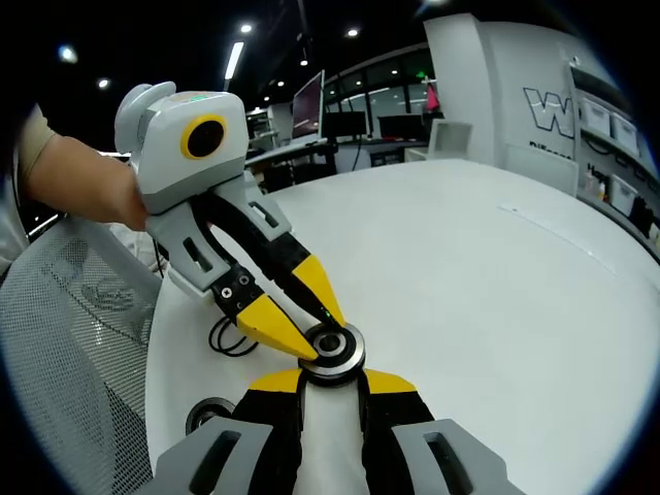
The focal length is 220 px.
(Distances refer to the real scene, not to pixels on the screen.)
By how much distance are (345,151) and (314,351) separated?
6.581 feet

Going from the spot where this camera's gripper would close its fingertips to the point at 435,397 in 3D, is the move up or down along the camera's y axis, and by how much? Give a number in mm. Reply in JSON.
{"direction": "down", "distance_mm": 20}

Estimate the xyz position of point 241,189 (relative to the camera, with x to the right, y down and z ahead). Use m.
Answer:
(-0.065, -0.051, 0.140)

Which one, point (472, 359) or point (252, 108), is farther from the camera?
point (252, 108)

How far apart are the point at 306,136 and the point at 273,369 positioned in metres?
0.70

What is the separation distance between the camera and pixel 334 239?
0.905 feet

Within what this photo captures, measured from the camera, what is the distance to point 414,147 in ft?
5.58

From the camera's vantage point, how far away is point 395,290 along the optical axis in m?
0.19

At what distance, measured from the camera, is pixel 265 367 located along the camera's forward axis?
5.39 inches

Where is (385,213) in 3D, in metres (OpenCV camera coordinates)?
(0.081, -0.074, 0.328)

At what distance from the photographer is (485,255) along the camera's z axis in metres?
0.21

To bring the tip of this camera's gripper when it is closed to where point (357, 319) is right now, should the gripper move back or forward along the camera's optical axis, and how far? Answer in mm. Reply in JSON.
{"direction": "forward", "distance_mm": 40}

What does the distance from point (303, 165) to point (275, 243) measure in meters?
2.42

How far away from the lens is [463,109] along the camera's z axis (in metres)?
1.36

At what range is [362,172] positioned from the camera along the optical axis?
60.1 centimetres

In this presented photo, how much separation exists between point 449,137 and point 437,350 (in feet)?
5.93

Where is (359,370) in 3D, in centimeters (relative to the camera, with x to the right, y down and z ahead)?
(1.6, 6.5, 11.9)

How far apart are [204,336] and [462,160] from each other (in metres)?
1.07

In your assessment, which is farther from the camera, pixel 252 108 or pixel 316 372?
pixel 252 108

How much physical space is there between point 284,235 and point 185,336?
0.14 m

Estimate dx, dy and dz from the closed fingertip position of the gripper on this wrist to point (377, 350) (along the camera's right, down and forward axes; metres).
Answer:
(0.027, -0.001, 0.014)

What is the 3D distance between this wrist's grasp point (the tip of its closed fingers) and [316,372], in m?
0.02

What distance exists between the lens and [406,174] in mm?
544

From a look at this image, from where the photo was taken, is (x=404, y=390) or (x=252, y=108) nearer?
(x=404, y=390)

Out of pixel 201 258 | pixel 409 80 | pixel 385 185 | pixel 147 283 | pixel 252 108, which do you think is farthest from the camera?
pixel 252 108

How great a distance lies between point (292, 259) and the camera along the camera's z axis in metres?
0.13

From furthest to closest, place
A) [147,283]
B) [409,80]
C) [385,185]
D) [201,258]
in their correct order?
[409,80]
[385,185]
[147,283]
[201,258]
